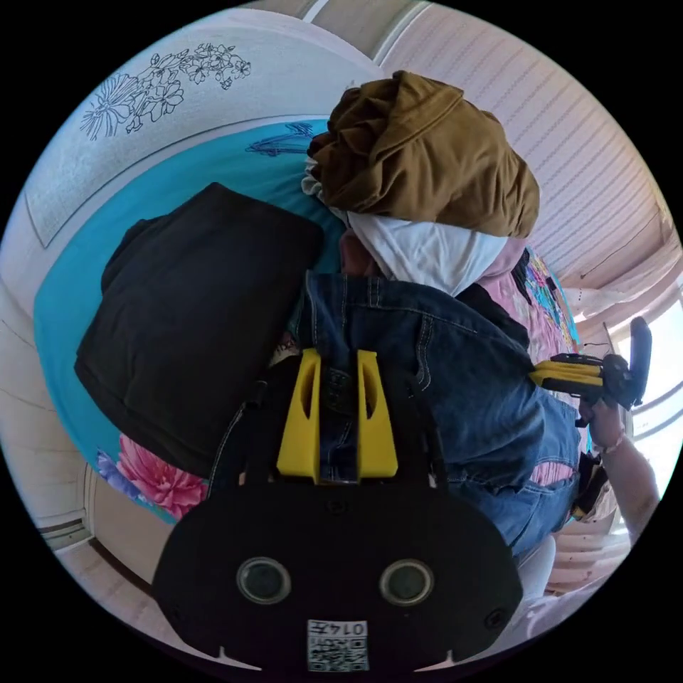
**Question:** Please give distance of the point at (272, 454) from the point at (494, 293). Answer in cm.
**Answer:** 50.7 cm

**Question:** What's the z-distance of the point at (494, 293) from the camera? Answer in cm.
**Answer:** 37.3 cm

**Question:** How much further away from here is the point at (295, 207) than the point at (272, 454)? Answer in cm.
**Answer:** 20.0 cm

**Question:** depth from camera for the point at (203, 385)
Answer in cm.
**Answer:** 14.7 cm

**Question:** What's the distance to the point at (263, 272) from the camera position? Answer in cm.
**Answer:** 20.3 cm

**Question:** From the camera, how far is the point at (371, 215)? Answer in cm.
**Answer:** 15.7 cm

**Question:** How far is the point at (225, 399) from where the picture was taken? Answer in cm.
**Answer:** 15.0 cm

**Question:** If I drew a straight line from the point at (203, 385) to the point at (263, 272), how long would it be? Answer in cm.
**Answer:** 13.3 cm

